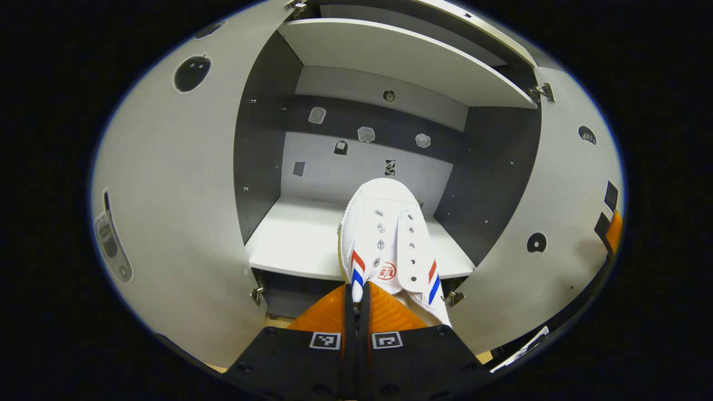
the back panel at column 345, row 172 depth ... 46.9 centimeters
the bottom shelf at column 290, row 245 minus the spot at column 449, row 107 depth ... -5.4 centimeters
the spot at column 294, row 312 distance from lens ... 36.7 centimeters
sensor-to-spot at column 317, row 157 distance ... 44.1 centimeters
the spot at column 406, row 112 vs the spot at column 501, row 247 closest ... The spot at column 501, row 247
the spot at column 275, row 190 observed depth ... 44.0 centimeters
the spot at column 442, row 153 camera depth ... 45.4 centimeters
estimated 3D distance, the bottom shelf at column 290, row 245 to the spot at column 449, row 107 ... 55.7 centimeters
